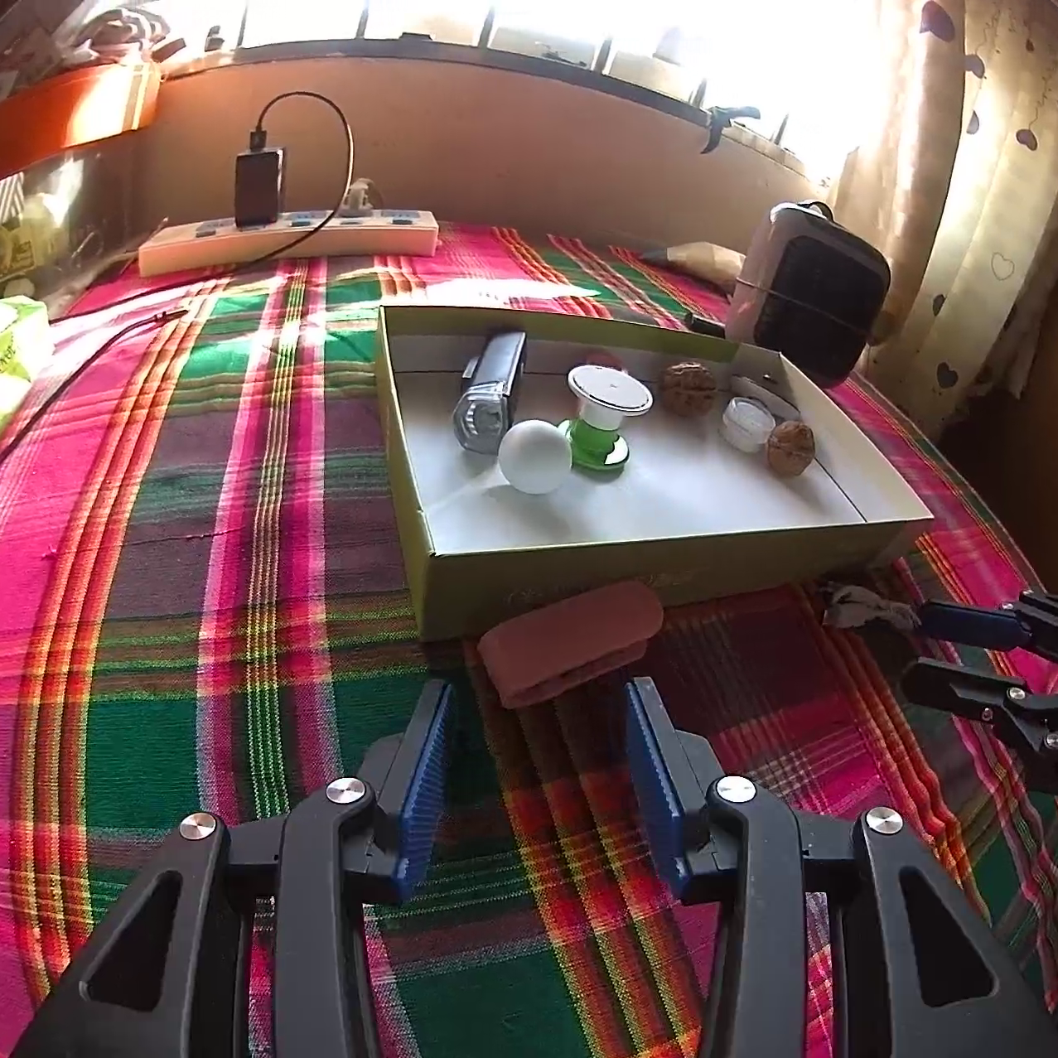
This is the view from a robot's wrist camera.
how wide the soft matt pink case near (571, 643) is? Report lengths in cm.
~2.2 cm

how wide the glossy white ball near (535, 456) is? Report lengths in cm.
~2.6 cm

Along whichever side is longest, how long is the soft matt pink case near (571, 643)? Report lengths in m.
~0.049 m

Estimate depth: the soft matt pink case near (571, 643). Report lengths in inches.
~4.9 in

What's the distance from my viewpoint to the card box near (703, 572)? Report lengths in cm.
~15.1 cm

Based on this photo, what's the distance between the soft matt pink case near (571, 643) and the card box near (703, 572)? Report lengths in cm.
~5.4 cm

